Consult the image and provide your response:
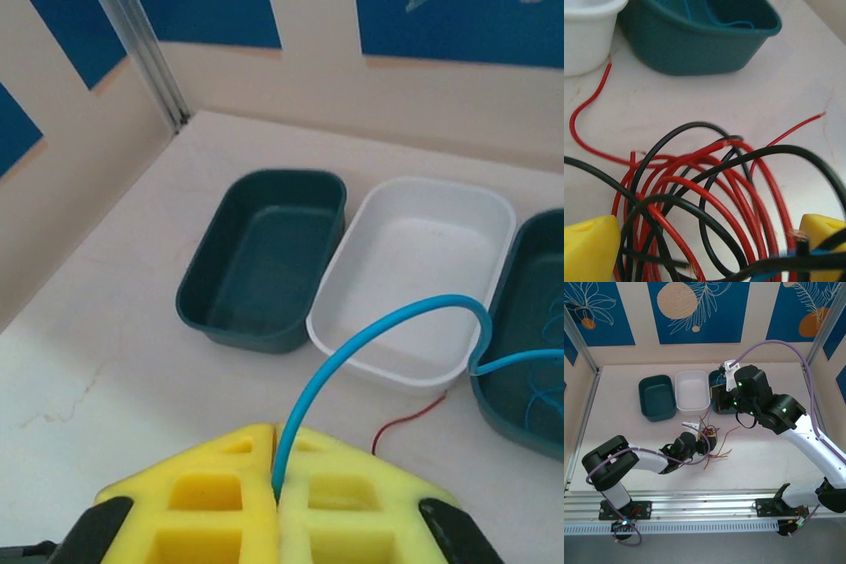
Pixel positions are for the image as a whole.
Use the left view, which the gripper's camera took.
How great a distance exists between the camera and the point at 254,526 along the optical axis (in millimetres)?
58

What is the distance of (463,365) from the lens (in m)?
0.411

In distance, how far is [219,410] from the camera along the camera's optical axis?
509 millimetres

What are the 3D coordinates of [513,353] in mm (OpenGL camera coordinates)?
(221, -69, -444)

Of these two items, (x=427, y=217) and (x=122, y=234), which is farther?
(x=122, y=234)

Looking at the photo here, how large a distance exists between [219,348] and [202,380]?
1.70 inches

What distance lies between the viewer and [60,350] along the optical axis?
0.612 m

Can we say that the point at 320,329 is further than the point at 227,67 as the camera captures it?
No

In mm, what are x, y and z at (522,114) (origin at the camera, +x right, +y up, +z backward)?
(286, 199, -552)

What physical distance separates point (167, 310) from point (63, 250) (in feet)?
0.968

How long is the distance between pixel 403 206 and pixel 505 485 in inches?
12.59

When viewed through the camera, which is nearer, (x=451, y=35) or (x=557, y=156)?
(x=451, y=35)

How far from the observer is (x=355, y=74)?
0.628m

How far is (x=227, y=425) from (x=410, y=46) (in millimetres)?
491

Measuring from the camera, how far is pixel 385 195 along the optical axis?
0.553 meters

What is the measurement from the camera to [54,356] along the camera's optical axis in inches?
24.00

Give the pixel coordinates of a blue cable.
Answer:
(388, 324)

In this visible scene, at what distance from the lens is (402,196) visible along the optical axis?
0.559 m
